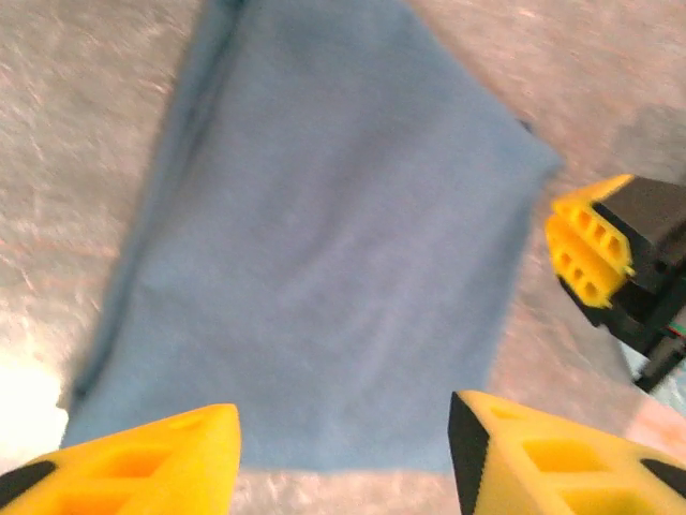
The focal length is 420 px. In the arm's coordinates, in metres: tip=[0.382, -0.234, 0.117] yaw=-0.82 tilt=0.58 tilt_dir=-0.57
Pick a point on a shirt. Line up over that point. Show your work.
Shirt: pixel (323, 237)
Spot straight below the gripper: (206, 272)
Offset right in the image ≈ 0.059 m
Offset up in the image ≈ 0.006 m
Image right, in the arm's axes = (cos(yaw), sin(yaw)) = (cos(-0.82), sin(-0.82)) = (0.682, -0.731)
Image up, in the arm's axes = (-sin(yaw), cos(yaw)) = (0.731, 0.682)
Move = offset right × image right + offset up × image up = 0.059 × (0.682, -0.731) + 0.006 × (0.731, 0.682) = (0.045, -0.039) m
Target = tip + move = (0.382, -0.234) + (0.045, -0.039) = (0.427, -0.273) m
Length of the move = √(0.045² + (-0.039)²) = 0.060 m
Lined up before moving (within 0.02 m)? 0.060 ≥ 0.02, so no
